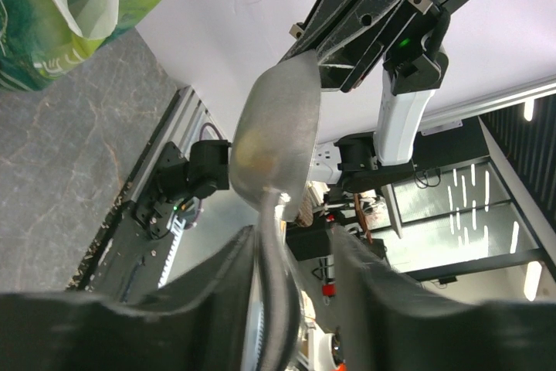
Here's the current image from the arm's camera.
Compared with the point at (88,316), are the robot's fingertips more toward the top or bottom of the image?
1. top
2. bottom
1. top

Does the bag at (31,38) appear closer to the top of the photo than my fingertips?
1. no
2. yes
2. yes

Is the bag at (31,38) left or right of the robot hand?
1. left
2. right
1. left

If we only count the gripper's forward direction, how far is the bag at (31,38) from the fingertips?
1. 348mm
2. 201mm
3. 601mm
2. 201mm

